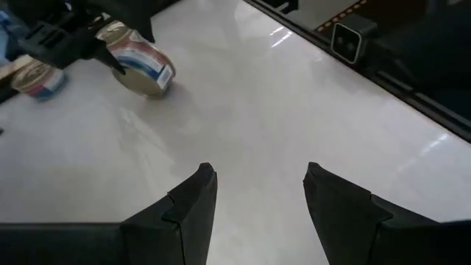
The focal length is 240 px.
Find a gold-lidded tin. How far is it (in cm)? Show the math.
Position in the image: (149, 68)
Endpoints: (118, 79), (148, 42)
Apparent size = sqrt((148 - 118)**2 + (79 - 42)**2) = 48 px
Real size ~ 7.0 cm
Depth = focal length * real size / apparent size = 240 * 7.0 / 48 = 35.0 cm
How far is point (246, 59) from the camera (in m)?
0.378
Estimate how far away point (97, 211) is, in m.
0.295
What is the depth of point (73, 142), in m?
0.380
